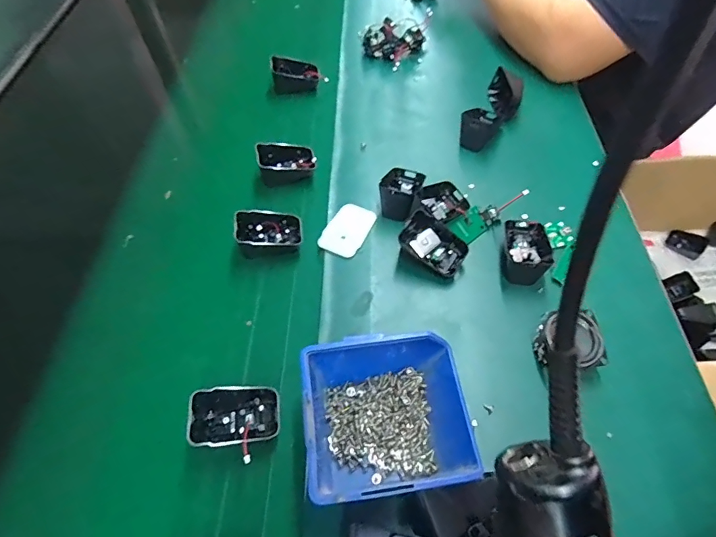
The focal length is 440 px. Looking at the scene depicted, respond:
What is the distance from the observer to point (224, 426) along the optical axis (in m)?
0.37

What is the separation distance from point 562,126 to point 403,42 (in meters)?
0.27

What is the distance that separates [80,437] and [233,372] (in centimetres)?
13.9

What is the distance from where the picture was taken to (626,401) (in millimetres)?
371

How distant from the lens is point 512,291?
1.442ft

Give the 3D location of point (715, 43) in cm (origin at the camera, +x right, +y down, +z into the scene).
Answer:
(55.1, -34.6, 64.9)

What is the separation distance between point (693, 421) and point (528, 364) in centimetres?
14.0

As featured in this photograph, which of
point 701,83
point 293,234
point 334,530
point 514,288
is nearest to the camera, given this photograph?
point 334,530

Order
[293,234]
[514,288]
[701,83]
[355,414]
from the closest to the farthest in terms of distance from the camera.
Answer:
[355,414] < [514,288] < [293,234] < [701,83]

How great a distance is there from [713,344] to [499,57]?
2.067 ft

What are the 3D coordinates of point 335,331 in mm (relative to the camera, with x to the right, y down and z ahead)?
(-20, 60, 414)

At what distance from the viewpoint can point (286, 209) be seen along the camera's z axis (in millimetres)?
521

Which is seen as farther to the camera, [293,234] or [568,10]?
[568,10]

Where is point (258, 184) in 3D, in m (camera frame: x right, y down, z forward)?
(-0.121, -0.103, 0.542)

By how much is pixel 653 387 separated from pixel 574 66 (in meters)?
0.45

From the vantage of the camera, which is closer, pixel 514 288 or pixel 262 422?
pixel 262 422

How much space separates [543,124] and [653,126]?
336mm

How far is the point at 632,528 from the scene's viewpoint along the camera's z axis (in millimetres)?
313

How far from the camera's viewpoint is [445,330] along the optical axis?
1.370ft

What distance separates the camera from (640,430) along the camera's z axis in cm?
35.6

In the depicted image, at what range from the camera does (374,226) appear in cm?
49.0

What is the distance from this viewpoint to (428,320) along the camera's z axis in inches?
16.72
